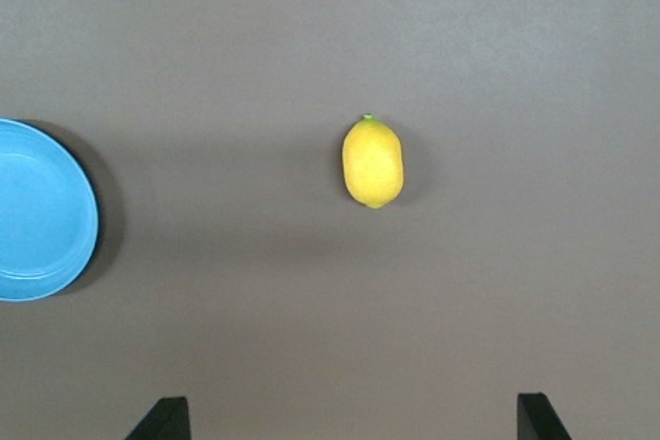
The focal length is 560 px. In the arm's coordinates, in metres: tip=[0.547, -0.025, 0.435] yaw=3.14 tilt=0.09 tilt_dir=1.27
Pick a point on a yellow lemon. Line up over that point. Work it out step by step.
Yellow lemon: pixel (374, 167)
Spot straight below the gripper: (386, 181)
Error right in the image ≈ -0.011 m
Error up in the image ≈ 0.014 m
Image right, in the arm's axes = (cos(yaw), sin(yaw)) = (cos(3.14), sin(3.14)) = (-1.000, 0.002)
Image up, in the arm's axes = (-sin(yaw), cos(yaw)) = (-0.002, -1.000)
Move = error right * image right + error up * image up = -0.011 * (-1.000, 0.002) + 0.014 * (-0.002, -1.000) = (0.011, -0.014) m
Goal = tip + move = (0.547, -0.025) + (0.011, -0.014) = (0.558, -0.039) m
Length of the move = sqrt(0.011^2 + (-0.014)^2) = 0.018 m
Lined up already (within 0.02 m)? 0.018 < 0.02, so yes
